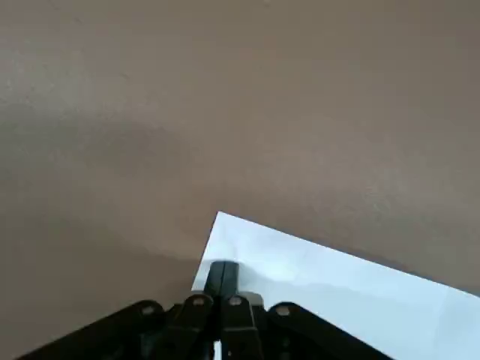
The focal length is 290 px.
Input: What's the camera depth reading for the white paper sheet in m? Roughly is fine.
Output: 0.17 meters
